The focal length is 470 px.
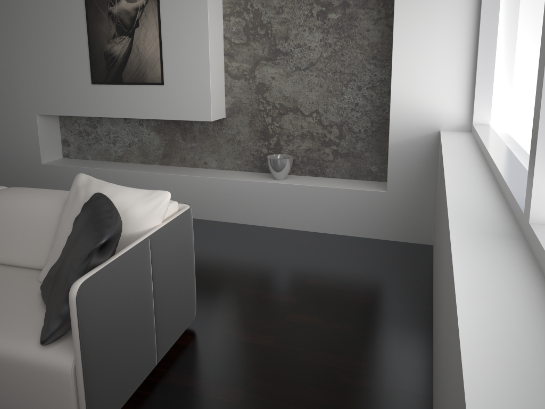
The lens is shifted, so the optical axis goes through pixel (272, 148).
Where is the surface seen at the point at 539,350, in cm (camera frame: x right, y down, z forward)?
(49, 37, 85)

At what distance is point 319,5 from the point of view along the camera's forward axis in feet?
12.3

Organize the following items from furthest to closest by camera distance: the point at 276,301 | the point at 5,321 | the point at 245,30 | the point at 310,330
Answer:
1. the point at 245,30
2. the point at 276,301
3. the point at 310,330
4. the point at 5,321

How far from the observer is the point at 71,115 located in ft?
14.3

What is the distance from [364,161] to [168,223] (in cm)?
212

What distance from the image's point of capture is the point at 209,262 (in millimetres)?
3247

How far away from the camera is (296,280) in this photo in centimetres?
298

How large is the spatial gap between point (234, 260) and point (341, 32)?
1.94 metres

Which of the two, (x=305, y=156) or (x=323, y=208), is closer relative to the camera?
(x=323, y=208)

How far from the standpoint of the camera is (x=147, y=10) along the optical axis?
12.8 feet

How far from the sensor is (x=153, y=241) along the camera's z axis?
6.57 feet

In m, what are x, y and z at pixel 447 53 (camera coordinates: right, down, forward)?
(1.21, -0.65, 3.24)

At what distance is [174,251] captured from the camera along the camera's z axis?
218cm

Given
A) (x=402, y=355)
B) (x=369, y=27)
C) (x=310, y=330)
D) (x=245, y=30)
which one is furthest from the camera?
(x=245, y=30)

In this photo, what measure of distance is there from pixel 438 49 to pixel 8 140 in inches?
161

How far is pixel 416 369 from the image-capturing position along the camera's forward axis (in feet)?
6.97

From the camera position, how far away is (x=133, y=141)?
454cm

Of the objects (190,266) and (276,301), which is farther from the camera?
(276,301)

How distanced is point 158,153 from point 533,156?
3644mm

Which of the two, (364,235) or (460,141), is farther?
(364,235)

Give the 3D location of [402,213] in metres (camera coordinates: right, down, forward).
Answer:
(0.98, 0.50, 3.55)

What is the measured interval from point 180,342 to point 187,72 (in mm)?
2248

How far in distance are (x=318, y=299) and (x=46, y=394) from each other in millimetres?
1521
